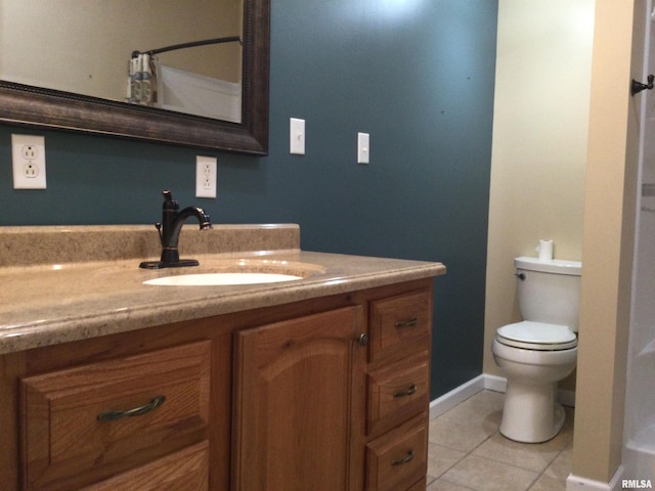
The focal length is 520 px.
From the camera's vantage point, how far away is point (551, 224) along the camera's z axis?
283 centimetres

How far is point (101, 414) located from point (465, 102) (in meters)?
2.47

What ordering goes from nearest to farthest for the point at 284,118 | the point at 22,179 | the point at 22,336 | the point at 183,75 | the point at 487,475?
the point at 22,336, the point at 22,179, the point at 183,75, the point at 284,118, the point at 487,475

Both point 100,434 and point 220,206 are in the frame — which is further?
point 220,206

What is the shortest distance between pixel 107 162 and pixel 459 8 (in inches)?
80.8

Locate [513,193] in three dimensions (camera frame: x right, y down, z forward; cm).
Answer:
(105, -29, 295)

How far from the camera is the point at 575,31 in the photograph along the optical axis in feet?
8.93

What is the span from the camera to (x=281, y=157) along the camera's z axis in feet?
5.67

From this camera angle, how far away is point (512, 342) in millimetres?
2355

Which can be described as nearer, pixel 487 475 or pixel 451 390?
pixel 487 475

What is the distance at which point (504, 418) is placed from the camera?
2455 mm

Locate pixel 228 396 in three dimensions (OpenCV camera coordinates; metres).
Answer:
(-0.17, 0.25, 0.88)

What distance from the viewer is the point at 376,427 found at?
1.22 metres

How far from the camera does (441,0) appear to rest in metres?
2.50

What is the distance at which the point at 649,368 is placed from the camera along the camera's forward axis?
2.24 metres

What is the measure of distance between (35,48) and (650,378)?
2542mm

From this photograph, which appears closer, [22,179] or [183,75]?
[22,179]

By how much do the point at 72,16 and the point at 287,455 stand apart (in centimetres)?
108

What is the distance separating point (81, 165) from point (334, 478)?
0.92 meters

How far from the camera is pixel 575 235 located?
2744mm

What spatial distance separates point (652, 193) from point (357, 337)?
1.69 m

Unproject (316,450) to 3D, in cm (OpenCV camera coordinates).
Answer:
(-2, 41, 105)

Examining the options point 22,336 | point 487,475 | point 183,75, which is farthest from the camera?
point 487,475
